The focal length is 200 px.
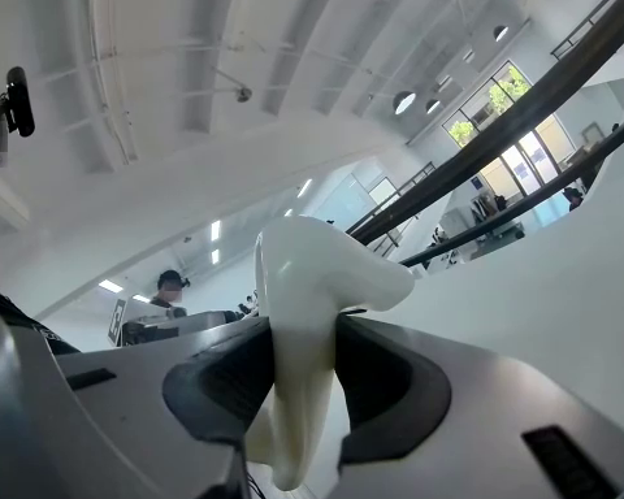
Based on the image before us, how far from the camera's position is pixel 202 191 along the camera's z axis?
250.4cm

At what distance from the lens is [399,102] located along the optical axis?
287.8 cm

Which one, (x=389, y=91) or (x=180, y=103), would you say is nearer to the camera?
(x=180, y=103)

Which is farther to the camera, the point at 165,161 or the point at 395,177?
the point at 395,177

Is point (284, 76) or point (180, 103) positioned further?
point (284, 76)

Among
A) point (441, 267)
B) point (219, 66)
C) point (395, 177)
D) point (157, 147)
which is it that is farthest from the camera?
point (395, 177)

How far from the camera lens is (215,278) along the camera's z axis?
6.299 meters

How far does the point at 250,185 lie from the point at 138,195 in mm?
1626

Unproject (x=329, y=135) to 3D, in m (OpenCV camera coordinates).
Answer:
(0.419, -2.641, 4.109)

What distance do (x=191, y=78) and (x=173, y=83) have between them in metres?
0.259

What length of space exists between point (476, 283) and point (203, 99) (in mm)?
3419

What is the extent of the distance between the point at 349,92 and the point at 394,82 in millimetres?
1747

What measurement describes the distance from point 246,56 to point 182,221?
8.382 feet

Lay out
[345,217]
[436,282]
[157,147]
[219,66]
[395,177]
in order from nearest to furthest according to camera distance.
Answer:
[436,282], [219,66], [157,147], [395,177], [345,217]

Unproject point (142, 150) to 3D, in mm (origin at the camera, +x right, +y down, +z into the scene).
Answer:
(-2460, -1353, 2069)

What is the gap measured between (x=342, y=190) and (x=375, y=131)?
215.8cm

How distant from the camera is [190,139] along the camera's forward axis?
2520 mm

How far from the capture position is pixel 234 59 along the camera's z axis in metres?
1.883

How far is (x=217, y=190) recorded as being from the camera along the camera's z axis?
2.625 metres

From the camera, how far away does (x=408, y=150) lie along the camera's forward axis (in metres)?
6.059

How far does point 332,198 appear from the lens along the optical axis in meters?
6.616

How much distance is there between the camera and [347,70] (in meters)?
3.274

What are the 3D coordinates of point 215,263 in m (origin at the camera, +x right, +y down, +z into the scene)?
(-3.293, 0.520, 6.356)
